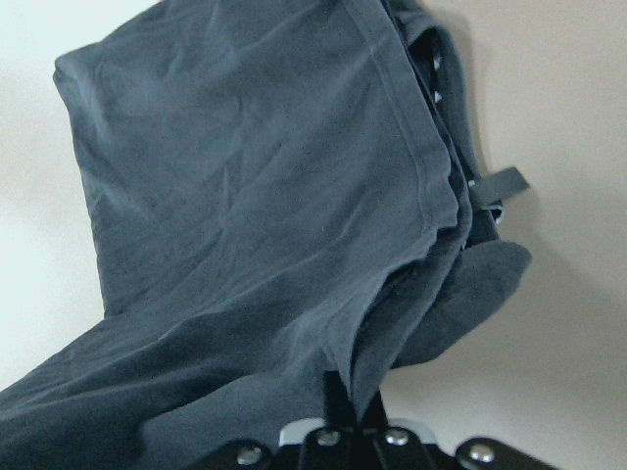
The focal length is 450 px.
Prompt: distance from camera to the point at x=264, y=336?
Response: Approx. 263 mm

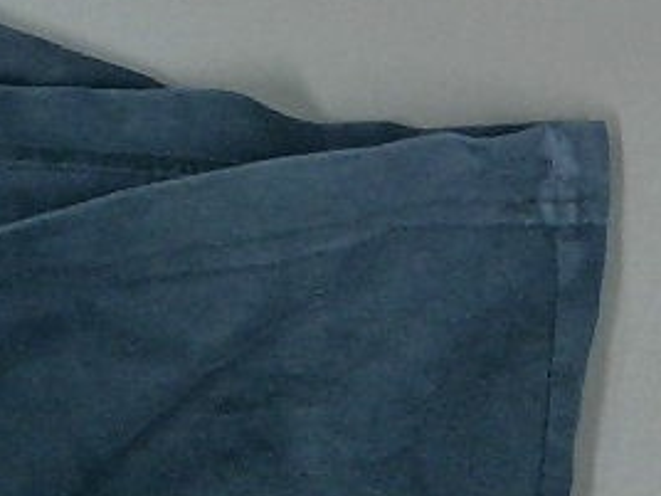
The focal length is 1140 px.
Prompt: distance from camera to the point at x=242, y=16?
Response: Approx. 286 mm

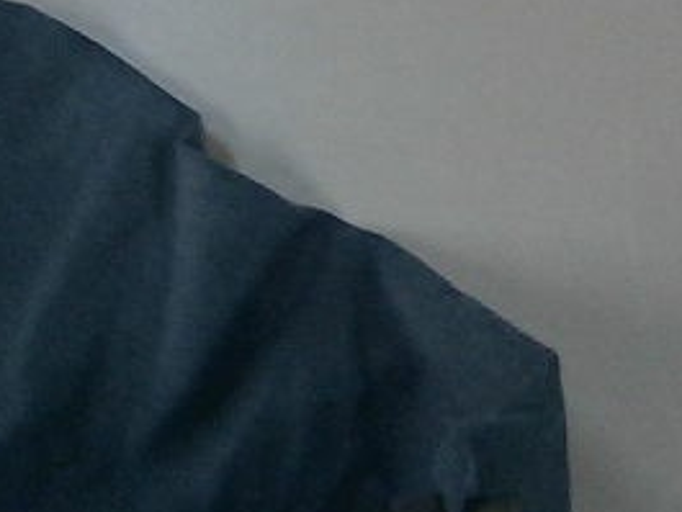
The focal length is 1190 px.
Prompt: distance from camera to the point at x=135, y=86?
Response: Approx. 264 mm

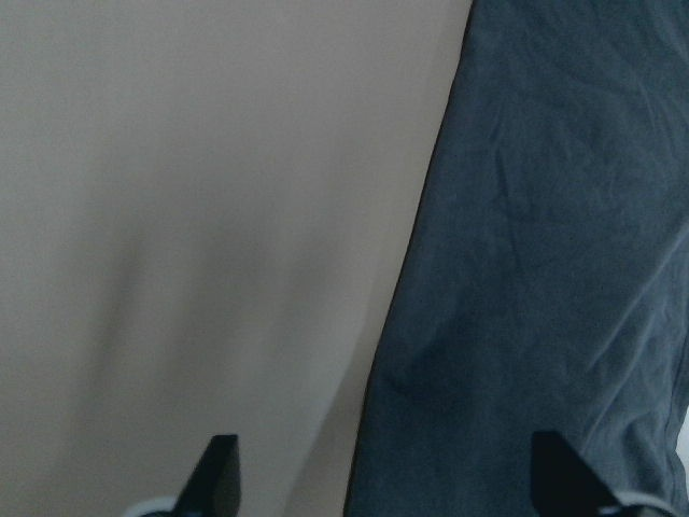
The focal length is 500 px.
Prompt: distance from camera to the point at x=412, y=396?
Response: Approx. 290 mm

